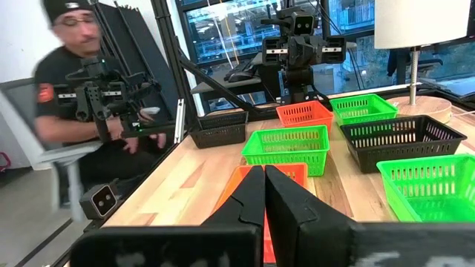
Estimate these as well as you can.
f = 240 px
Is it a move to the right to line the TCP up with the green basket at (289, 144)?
Yep.
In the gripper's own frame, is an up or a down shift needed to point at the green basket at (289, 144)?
Down.
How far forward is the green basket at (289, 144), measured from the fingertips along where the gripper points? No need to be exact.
0.37 metres.
